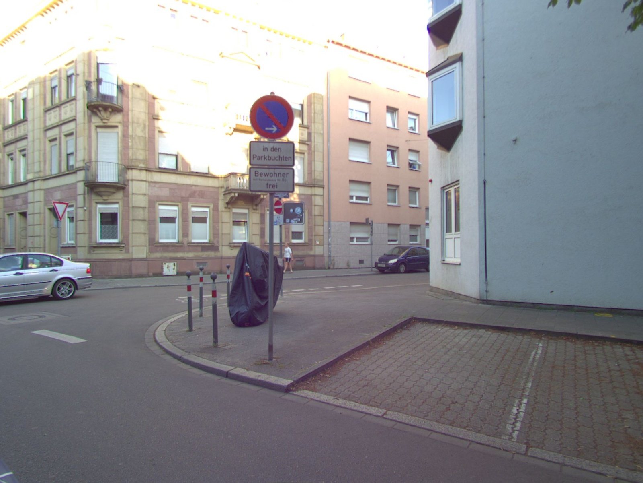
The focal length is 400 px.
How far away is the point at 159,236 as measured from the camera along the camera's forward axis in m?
19.5

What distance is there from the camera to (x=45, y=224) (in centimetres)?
2048

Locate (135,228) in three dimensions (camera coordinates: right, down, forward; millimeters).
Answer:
(-8857, -583, 18440)

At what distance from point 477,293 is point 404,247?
15653 mm

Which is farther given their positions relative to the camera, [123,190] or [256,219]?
[256,219]

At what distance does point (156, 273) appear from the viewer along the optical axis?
1902 cm

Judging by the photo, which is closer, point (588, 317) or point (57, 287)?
point (588, 317)

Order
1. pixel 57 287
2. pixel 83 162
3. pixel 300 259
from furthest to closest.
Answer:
pixel 300 259 > pixel 83 162 > pixel 57 287

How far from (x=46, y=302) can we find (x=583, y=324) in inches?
513

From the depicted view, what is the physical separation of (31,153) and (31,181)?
1545mm

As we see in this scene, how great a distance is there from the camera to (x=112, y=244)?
17.9 meters

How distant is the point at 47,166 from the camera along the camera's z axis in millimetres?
20348

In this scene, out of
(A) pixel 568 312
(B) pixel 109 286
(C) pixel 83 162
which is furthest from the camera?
(C) pixel 83 162

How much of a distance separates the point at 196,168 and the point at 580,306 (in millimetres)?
17562

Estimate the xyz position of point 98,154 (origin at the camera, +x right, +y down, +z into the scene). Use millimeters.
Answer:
(-10545, -4000, 18190)

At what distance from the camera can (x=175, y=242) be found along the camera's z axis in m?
19.9

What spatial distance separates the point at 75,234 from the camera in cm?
1878

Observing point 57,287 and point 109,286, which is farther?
point 109,286

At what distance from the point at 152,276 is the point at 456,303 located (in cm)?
1450

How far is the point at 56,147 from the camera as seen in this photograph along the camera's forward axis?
20127 millimetres

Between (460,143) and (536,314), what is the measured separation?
452 centimetres

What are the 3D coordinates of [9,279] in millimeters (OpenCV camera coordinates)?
(-8247, 965, 9980)

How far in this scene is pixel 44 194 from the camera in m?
20.5
